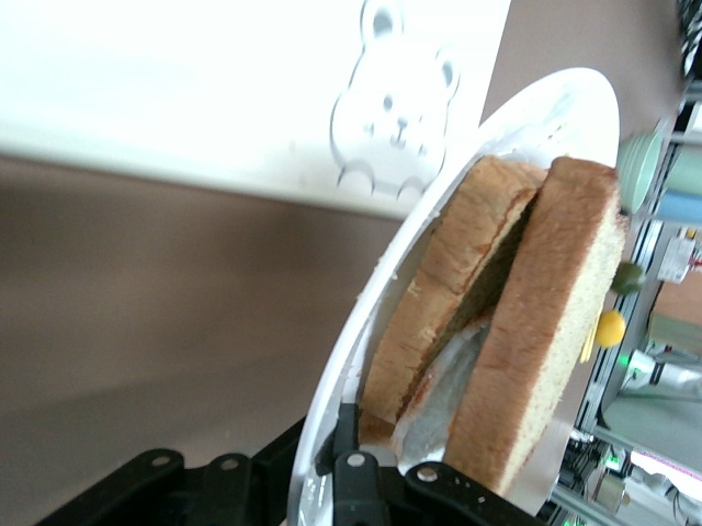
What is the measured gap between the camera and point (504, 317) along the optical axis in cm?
13.2

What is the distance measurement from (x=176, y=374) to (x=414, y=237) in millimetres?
127

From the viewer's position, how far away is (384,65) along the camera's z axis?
22.3 centimetres

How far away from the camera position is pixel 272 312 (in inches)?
8.48

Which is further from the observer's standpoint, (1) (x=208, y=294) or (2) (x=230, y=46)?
(1) (x=208, y=294)

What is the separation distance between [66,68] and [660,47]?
2.946 feet

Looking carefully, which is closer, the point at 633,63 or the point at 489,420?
the point at 489,420

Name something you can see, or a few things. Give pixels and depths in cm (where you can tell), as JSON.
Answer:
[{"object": "plate", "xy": [373, 330]}, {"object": "top slice", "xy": [543, 330], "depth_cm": 12.6}]

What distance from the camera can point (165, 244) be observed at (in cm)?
16.4

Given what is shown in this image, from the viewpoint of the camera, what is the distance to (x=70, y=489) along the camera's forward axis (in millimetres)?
162

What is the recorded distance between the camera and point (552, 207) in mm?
129

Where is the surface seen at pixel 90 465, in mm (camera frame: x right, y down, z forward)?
(-103, 77, 165)

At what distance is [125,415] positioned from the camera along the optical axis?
6.70 inches

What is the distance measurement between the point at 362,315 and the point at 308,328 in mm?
129

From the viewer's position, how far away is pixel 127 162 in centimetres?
14.4

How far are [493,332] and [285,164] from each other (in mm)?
118

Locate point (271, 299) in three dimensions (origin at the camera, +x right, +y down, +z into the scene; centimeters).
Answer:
(-4.2, 1.6, 21.3)

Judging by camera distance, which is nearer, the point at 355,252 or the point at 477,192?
the point at 477,192
